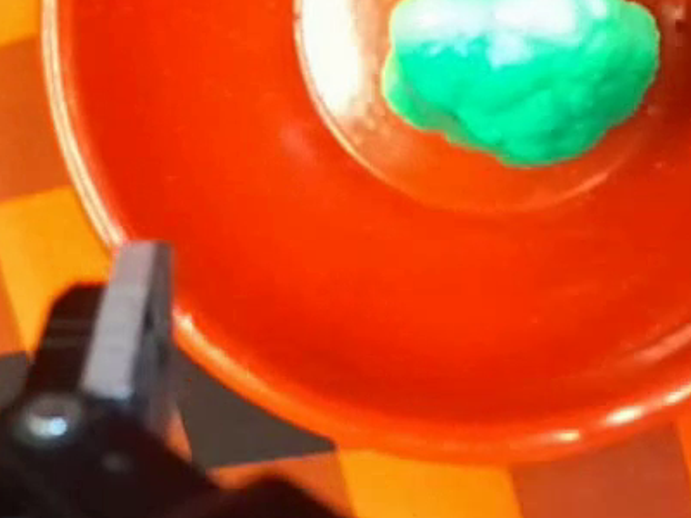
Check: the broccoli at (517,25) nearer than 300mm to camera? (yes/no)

yes

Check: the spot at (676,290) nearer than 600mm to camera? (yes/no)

yes

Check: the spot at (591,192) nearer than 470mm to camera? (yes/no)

yes

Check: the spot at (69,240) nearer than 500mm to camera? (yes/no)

yes

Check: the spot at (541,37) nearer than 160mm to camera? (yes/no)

no

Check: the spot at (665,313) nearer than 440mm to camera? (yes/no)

yes

